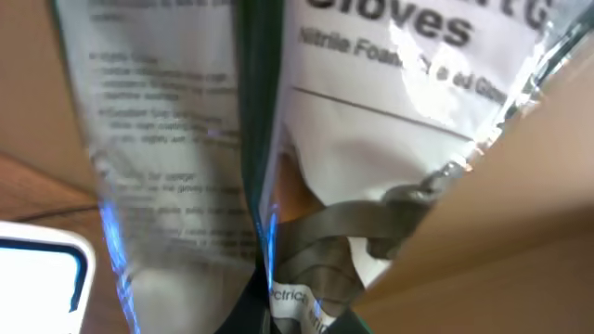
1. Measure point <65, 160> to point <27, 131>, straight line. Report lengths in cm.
3.9 centimetres
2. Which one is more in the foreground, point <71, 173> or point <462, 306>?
point <71, 173>
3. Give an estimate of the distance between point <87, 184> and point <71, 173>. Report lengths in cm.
2.0 centimetres
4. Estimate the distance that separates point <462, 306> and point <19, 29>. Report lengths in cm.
85.7 centimetres
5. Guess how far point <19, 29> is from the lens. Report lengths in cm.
19.1 centimetres
